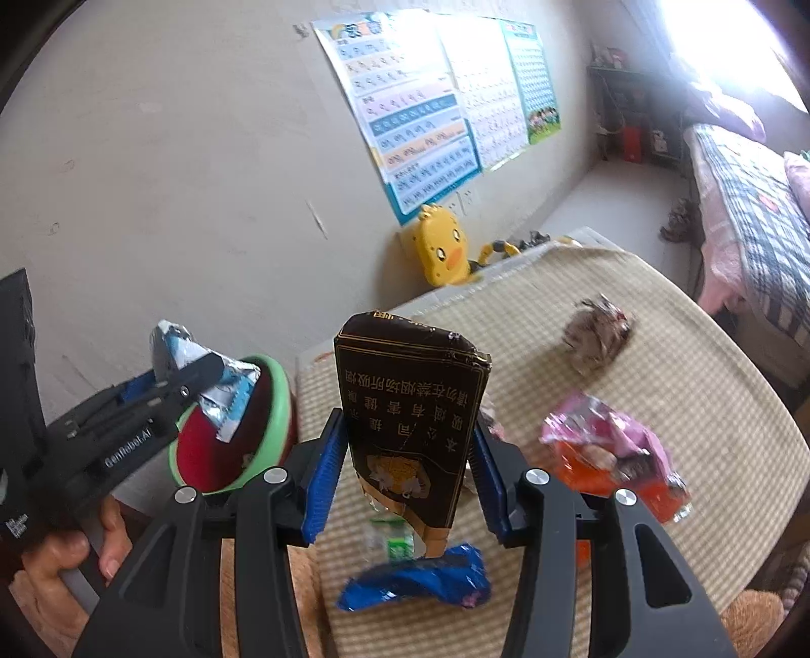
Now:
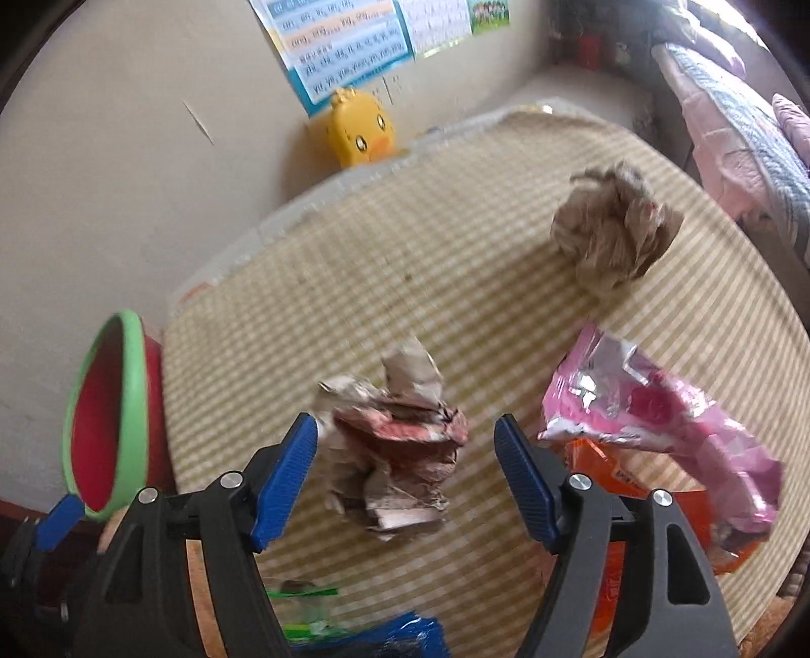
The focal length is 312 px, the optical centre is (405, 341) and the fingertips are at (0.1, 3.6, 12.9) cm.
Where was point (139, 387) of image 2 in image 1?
[283, 413]
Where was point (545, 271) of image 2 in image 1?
[556, 362]
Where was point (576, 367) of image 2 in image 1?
[565, 412]
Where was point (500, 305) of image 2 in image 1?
[528, 380]
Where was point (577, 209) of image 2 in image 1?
[575, 324]
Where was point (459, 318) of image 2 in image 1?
[505, 387]
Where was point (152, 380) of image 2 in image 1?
[292, 409]
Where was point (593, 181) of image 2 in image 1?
[584, 308]
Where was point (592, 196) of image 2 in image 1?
[583, 316]
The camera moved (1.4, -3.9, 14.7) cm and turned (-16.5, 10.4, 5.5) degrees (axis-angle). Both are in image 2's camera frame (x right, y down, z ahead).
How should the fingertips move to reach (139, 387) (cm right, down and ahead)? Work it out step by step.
Match in image 1: (283, 413)
Lens distortion: too large to triangulate
Estimated depth ≈ 18.6 cm
Right of the camera ≈ -22.1 cm
Down from the camera ≈ 3.8 cm
From the fingertips = (right, down, depth) - fingertips = (-22.1, 3.8, 18.6) - (0.1, 3.6, 12.9) = (-22.2, 0.2, 5.7) cm
Between the fingers? no
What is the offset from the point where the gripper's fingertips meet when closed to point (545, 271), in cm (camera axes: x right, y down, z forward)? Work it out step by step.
Match in image 1: (556, 362)
Lens distortion: too large to triangulate
Estimated depth ≈ 17.6 cm
Right of the camera ≈ 8.7 cm
Down from the camera ≈ -4.3 cm
From the fingertips = (right, down, depth) - fingertips = (8.7, -4.3, 17.6) - (0.1, 3.6, 12.9) = (8.6, -7.9, 4.7) cm
Between the fingers? no
